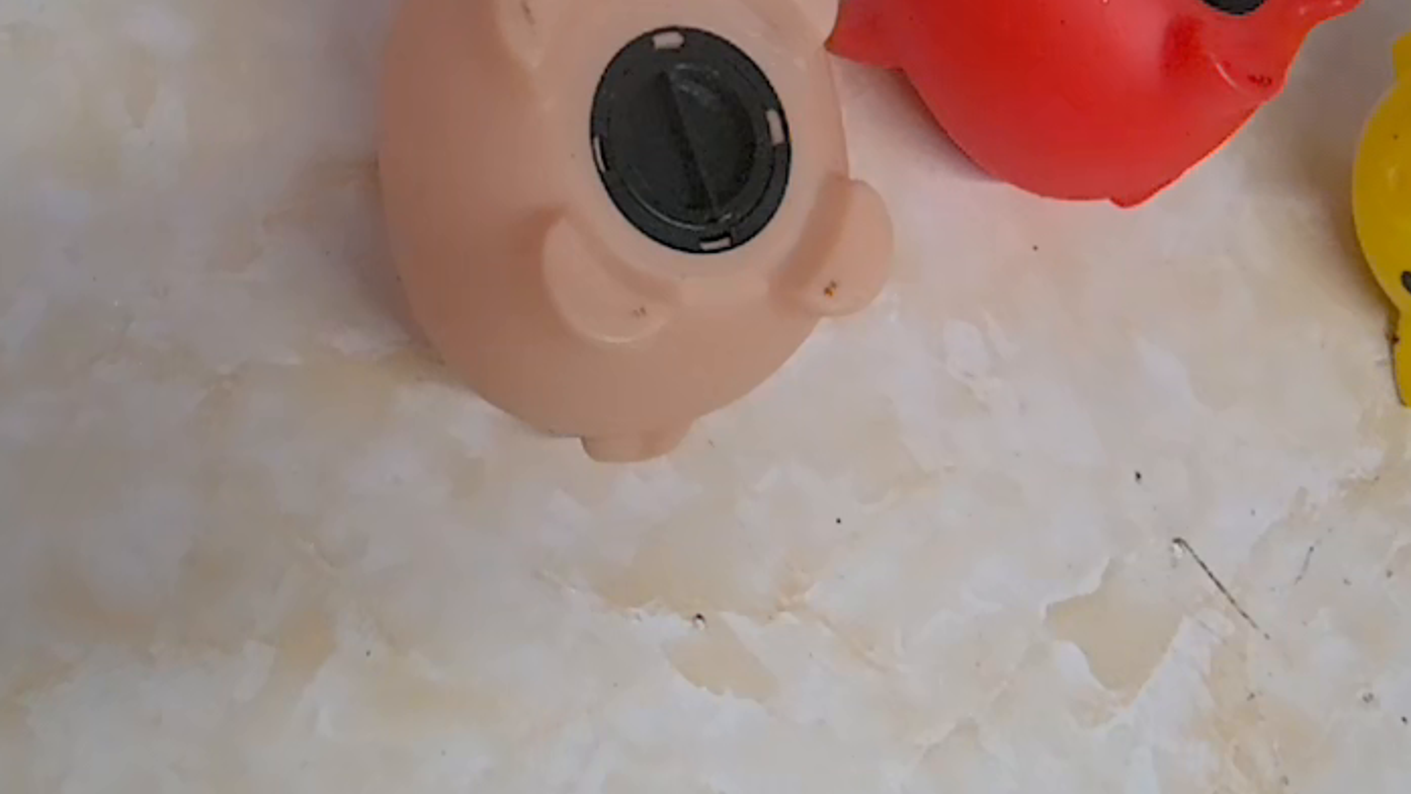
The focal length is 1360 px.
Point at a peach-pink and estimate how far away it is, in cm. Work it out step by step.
Pixel: (620, 163)
Opposite edges: (386, 206), (836, 104)
Span in pixels = √((836 − 386)² + (206 − 104)²) = 461 px
True span ≈ 9.5 cm
Depth = focal length × true span ÷ span in pixels = 1360 × 9.5 ÷ 461 = 28.0 cm
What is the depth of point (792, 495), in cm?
35.1
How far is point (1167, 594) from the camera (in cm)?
37.3
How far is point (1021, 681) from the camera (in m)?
0.350
